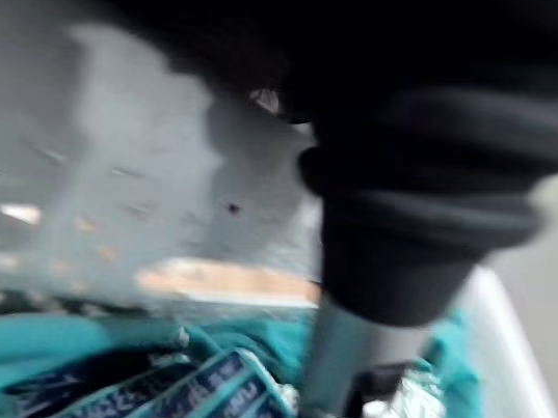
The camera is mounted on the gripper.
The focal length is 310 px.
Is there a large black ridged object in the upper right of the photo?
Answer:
Yes, there is.
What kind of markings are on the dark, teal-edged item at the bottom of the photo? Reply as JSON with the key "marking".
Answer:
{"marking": "pale lettering-like print"}
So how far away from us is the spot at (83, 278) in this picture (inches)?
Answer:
3.5
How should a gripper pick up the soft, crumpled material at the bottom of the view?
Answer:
Pinch a fold and lift slowly.
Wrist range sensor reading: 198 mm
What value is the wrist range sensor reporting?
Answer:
The wrist range sensor is reporting 198 mm.
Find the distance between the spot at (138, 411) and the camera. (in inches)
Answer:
3.0
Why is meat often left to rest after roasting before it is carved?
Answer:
Resting lets the meat hold on to more of its juices when it is cut.
